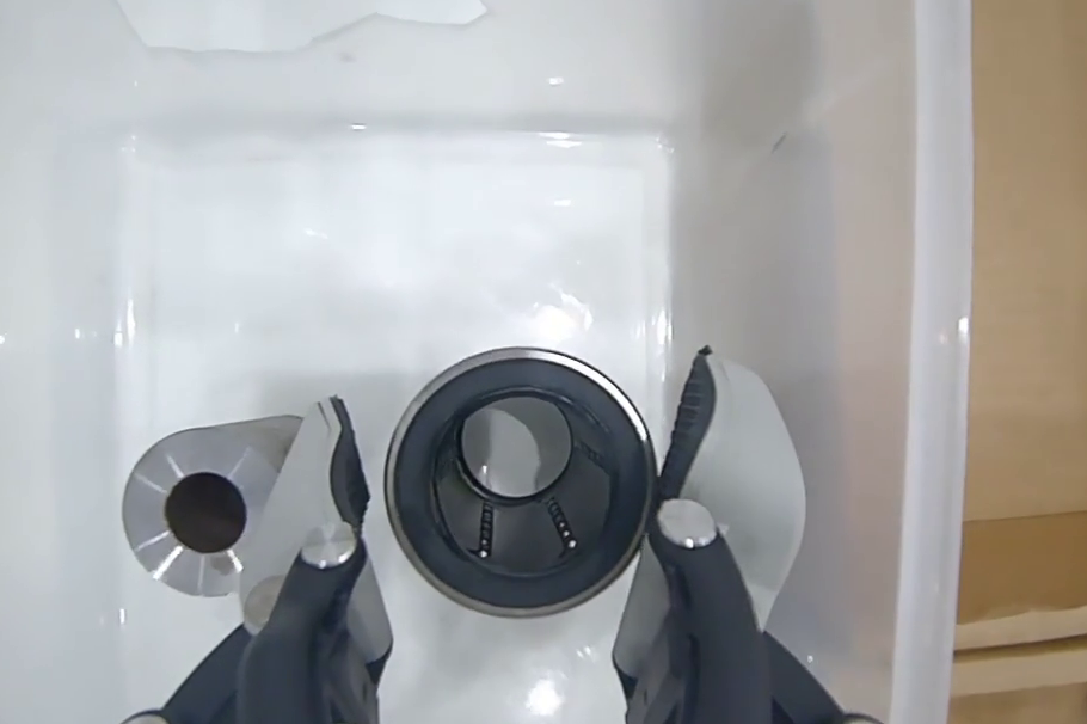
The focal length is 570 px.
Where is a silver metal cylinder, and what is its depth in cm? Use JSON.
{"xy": [200, 510], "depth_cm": 13.0}
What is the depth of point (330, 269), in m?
0.175
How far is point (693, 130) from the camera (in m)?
0.168
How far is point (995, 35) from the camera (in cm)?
17.5
